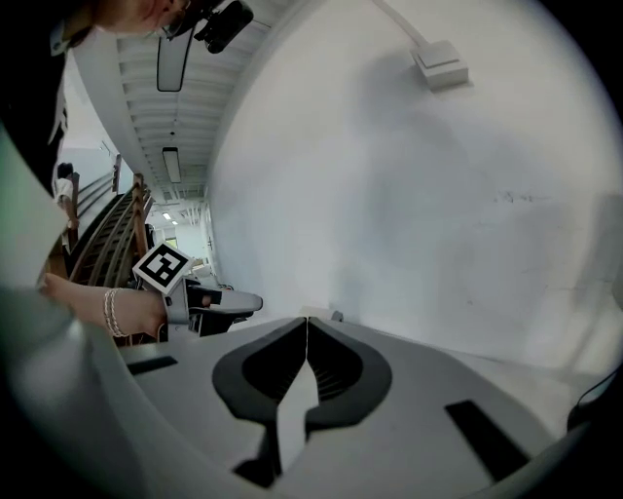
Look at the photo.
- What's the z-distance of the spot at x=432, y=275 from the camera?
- It's 24.4 cm away.
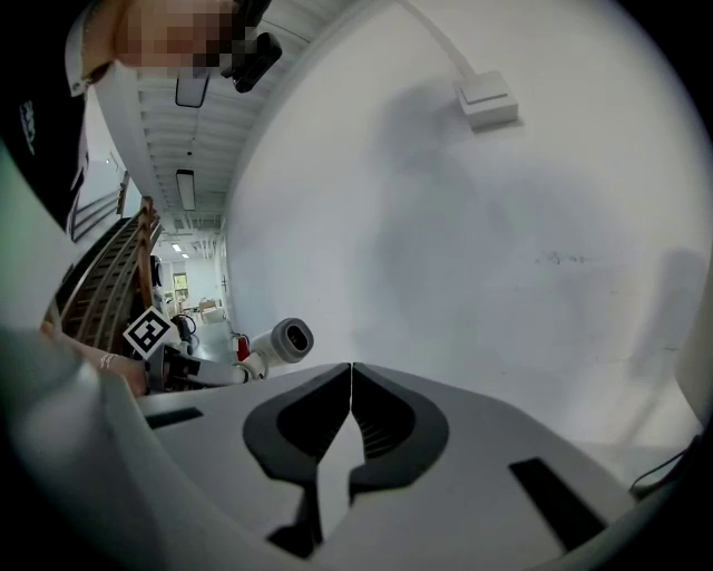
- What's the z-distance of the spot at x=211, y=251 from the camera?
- It's 469.8 cm away.
